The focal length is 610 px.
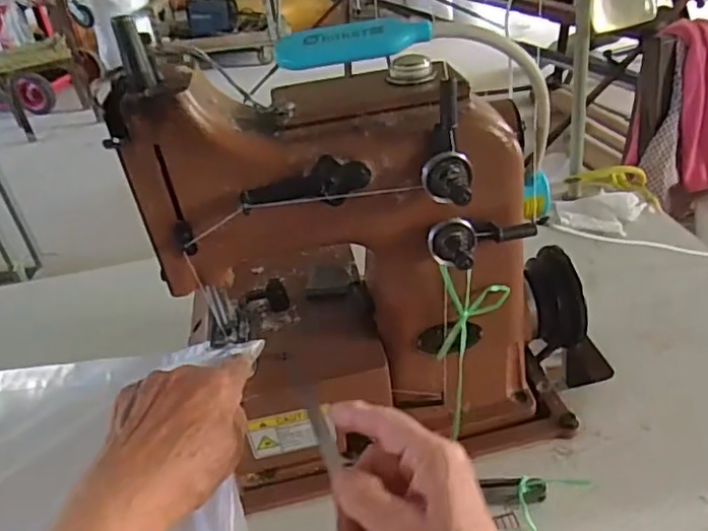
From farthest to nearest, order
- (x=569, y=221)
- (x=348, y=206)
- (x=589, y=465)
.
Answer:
1. (x=569, y=221)
2. (x=589, y=465)
3. (x=348, y=206)

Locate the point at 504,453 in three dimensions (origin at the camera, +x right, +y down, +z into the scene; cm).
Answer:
(12.1, 15.1, 48.3)

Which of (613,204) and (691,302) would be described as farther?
(613,204)

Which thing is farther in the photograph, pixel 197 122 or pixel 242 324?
pixel 242 324

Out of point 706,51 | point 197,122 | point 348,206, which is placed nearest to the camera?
point 197,122

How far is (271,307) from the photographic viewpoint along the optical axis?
0.523 metres

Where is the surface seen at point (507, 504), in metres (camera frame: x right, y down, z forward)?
(0.111, 0.173, 0.435)

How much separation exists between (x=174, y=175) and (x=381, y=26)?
0.152 metres

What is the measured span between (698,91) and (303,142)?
916 mm

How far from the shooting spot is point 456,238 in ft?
1.325

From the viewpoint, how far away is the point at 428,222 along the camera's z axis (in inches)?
15.96

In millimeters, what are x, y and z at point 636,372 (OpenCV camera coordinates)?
(248, 94, 519)

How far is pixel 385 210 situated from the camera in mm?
402

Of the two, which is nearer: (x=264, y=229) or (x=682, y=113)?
(x=264, y=229)

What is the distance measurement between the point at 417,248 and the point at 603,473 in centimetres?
22.3

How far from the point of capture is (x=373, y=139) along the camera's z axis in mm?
384

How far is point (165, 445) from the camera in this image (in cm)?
34.6

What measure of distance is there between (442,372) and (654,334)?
227mm

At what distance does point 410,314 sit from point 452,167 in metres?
0.123

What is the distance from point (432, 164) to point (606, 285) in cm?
35.2

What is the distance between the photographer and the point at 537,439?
48.4 centimetres

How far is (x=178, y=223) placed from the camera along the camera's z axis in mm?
394

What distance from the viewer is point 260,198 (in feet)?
1.247
